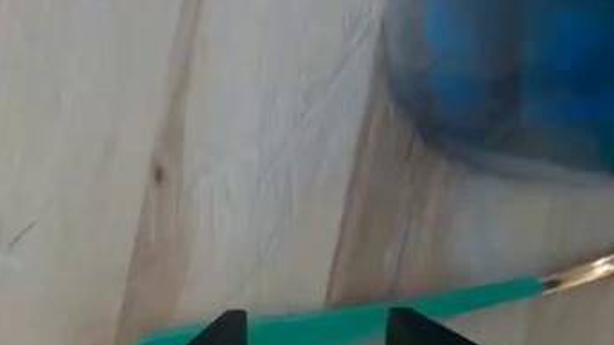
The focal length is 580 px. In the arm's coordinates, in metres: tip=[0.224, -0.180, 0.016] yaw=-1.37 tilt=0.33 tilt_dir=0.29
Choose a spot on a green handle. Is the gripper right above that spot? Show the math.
Green handle: at (293, 338)
Spot straight below the gripper: (307, 308)
Gap right in the picture ≈ -0.003 m
Gap up in the picture ≈ -0.006 m
Picture right, in the arm's axes = (cos(yaw), sin(yaw)) = (cos(-1.37), sin(-1.37)) = (0.199, -0.980)
Picture up, in the arm's axes = (-sin(yaw), cos(yaw)) = (0.980, 0.199)
Move = gap right × picture right + gap up × picture up = -0.003 × (0.199, -0.980) + (-0.006) × (0.980, 0.199) = (-0.006, 0.002) m
New position = tip + move = (0.224, -0.180) + (-0.006, 0.002) = (0.218, -0.178) m
Length of the move = √((-0.006)² + 0.002²) = 0.006 m
Lined up (within 0.02 m)? 0.006 < 0.02, so yes
